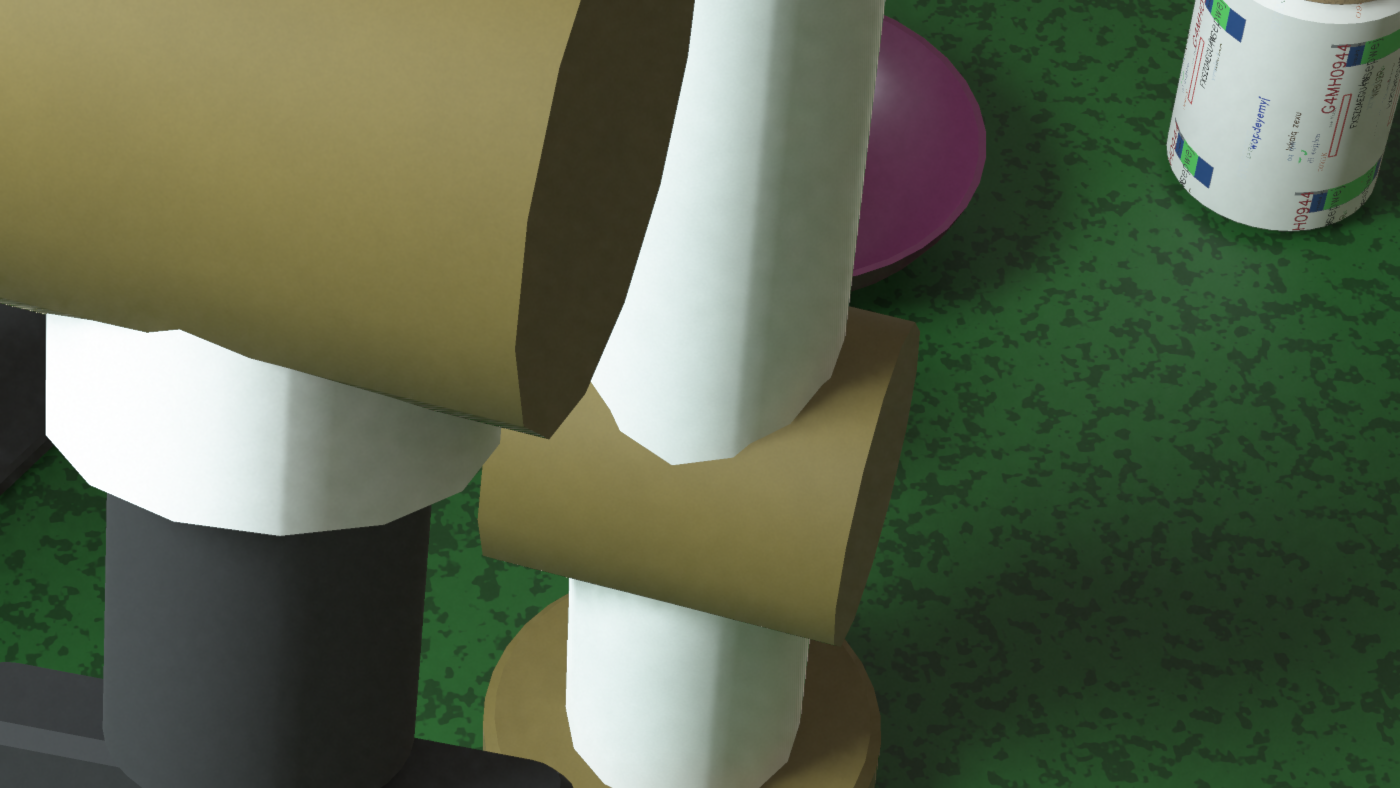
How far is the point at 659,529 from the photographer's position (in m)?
1.030

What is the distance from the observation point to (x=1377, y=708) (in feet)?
4.061

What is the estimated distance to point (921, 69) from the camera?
4.616ft

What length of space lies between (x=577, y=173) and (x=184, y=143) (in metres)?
0.063

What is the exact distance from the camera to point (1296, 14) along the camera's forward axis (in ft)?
4.318

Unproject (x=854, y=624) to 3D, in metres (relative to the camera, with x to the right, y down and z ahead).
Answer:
(0.057, 0.085, 1.253)

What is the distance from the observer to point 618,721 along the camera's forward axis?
1.126 meters

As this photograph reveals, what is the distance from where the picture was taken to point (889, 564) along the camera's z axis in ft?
4.178

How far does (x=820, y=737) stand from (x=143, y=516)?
1.986 ft

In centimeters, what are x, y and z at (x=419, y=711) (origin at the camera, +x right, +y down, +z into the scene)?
(-10.1, 11.4, 121.6)

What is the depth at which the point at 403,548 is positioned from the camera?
23.74 inches

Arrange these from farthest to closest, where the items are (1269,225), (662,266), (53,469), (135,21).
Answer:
(1269,225) > (53,469) > (662,266) > (135,21)

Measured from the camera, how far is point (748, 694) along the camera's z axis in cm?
111.2

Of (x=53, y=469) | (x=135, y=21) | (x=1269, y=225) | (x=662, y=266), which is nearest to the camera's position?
(x=135, y=21)

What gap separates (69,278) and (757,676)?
0.581m

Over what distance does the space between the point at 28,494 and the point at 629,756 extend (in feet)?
0.924

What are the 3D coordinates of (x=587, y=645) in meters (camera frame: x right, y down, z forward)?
(-0.037, 0.083, 1.116)

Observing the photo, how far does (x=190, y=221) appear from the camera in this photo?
1.741 feet

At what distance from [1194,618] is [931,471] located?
118mm

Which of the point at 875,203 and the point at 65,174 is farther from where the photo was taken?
the point at 875,203

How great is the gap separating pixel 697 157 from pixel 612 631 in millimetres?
217
